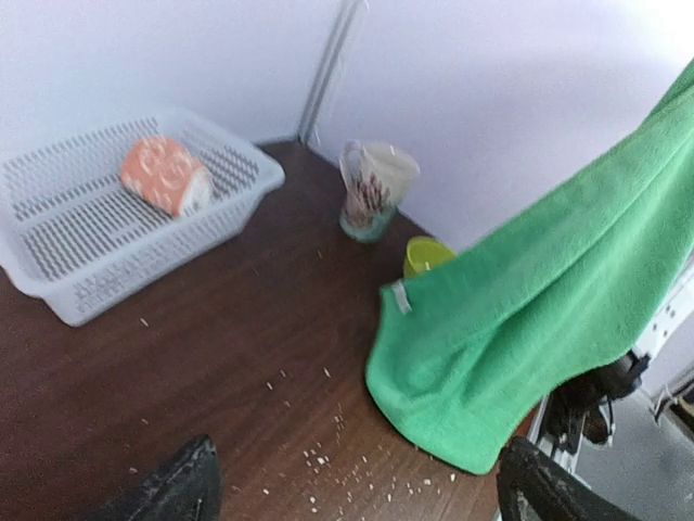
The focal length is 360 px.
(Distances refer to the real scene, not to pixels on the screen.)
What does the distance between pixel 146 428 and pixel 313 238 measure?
361 mm

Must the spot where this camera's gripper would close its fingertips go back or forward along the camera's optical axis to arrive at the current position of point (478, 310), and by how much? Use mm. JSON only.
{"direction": "forward", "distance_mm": 207}

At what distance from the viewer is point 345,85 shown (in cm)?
74.9

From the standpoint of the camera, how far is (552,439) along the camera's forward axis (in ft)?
1.35

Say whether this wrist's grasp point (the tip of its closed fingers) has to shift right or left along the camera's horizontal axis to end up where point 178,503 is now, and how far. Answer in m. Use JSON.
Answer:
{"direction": "left", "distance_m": 0.044}

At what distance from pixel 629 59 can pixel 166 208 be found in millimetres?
755

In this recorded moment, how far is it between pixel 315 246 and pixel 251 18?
0.42 m

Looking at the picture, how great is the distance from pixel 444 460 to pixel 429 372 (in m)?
0.11

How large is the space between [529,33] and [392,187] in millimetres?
385

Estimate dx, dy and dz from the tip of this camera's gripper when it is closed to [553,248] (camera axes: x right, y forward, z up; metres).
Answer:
(0.151, 0.160, 0.071)

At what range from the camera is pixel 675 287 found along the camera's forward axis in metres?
0.34

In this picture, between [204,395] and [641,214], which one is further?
[204,395]

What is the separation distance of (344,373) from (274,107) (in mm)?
595

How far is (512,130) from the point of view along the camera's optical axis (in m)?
0.59

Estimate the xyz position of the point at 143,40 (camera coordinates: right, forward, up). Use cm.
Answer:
(-31.2, 40.1, 33.9)

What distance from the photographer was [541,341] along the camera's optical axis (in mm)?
294

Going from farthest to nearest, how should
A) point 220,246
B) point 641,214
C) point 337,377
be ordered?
point 220,246, point 337,377, point 641,214

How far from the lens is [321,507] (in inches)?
10.88

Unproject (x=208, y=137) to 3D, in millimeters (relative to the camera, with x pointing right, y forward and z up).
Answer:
(-217, 485, 198)

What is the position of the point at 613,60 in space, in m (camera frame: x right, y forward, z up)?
(0.425, 0.430, 0.349)

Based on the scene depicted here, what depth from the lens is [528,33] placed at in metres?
0.49

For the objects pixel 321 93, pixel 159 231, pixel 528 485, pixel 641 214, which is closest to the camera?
pixel 528 485

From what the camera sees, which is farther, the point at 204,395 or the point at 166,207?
the point at 166,207

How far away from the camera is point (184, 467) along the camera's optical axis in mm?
74

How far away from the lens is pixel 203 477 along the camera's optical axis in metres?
0.08

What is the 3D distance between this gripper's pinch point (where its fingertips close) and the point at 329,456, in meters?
0.26
